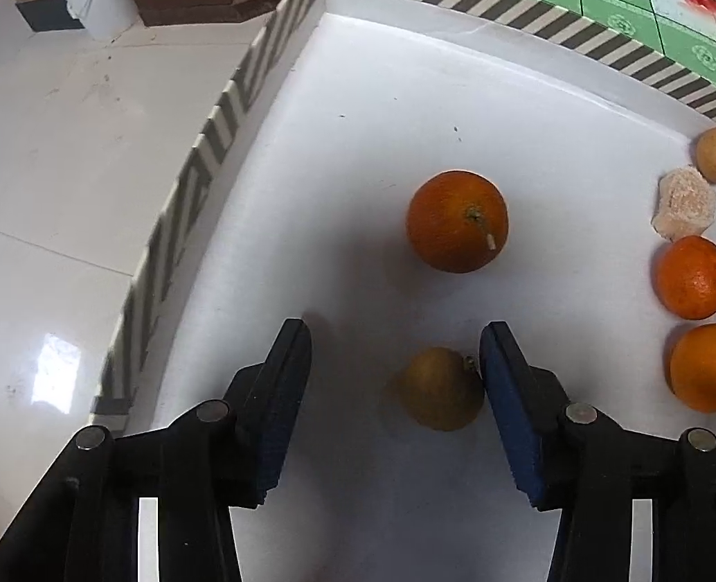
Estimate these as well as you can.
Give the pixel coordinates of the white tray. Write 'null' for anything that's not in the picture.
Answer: [371, 91]
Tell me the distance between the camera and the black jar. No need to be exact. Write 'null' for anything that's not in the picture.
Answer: null
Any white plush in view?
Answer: No.
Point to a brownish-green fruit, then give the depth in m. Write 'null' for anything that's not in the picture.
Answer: [442, 390], 0.12 meters
